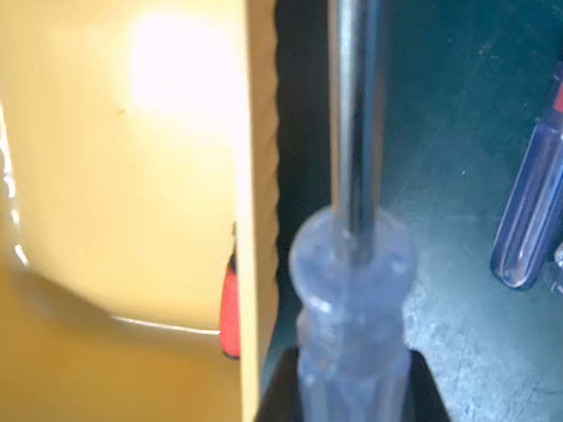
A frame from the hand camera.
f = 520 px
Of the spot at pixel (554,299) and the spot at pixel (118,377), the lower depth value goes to the spot at pixel (554,299).
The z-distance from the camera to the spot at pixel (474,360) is 22.6 cm.
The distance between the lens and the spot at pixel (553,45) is 18.4 cm.
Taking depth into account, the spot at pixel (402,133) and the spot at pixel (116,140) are 13.1 cm apart.
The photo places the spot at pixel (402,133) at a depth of 21.7 cm.
